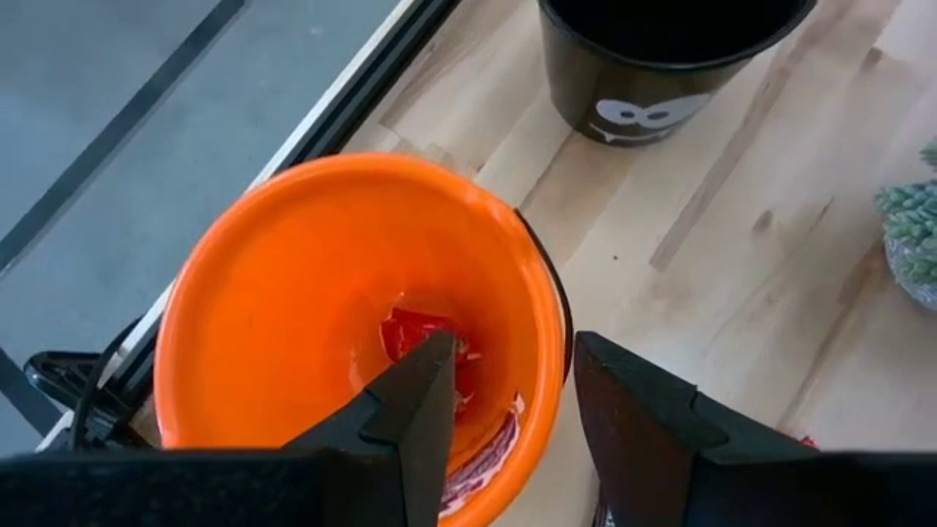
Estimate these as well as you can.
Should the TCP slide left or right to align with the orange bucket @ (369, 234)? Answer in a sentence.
Compared with the jaws, the orange bucket is off to the left.
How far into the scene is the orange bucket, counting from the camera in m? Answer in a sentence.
The camera sees the orange bucket at a depth of 0.255m.
